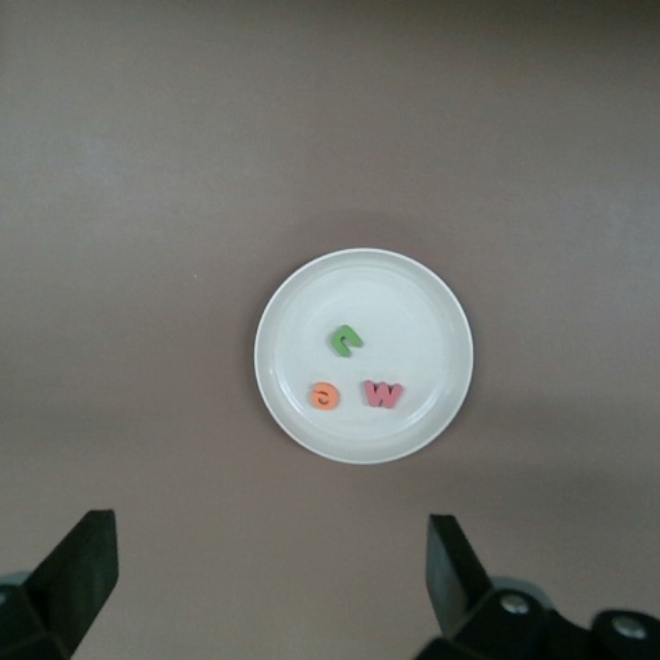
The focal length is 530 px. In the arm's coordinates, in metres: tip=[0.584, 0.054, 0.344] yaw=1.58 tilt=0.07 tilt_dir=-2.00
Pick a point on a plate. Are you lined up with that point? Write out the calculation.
Plate: pixel (410, 343)
Spot straight below the gripper: (319, 363)
Error right in the picture ~ 0.085 m
Error up in the picture ~ 0.020 m
Picture right, in the arm's axes = (cos(yaw), sin(yaw)) = (cos(1.58), sin(1.58)) = (-0.009, 1.000)
Picture up, in the arm's axes = (-sin(yaw), cos(yaw)) = (-1.000, -0.009)
Move = error right * picture right + error up * picture up = 0.085 * (-0.009, 1.000) + 0.020 * (-1.000, -0.009) = (-0.021, 0.085) m
Goal = tip + move = (0.584, 0.054) + (-0.021, 0.085) = (0.563, 0.139) m
Length of the move = sqrt((-0.021)**2 + 0.085**2) = 0.088 m
Lined up (within 0.02 m)? 0.088 >= 0.02, so no
